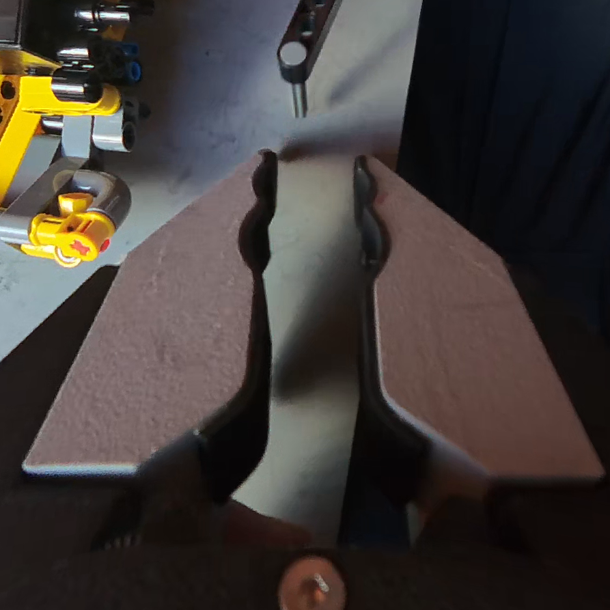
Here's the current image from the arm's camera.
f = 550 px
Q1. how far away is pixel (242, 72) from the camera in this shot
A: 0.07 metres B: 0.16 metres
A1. B

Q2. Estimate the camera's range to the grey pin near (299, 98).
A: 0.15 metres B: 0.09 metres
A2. A

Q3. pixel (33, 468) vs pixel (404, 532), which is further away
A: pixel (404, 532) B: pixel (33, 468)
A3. A

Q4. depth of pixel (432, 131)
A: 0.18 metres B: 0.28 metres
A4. B

